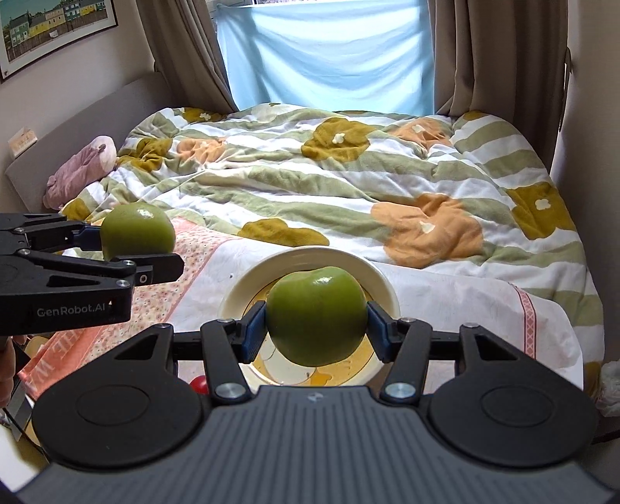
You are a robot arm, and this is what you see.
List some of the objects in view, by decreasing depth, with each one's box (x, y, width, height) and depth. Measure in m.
light blue cloth: [216, 0, 218, 116], 1.192 m
brown curtain: [137, 0, 101, 113], 1.173 m
pink pillow: [43, 136, 74, 74], 0.903 m
round plate: [219, 246, 181, 146], 0.286 m

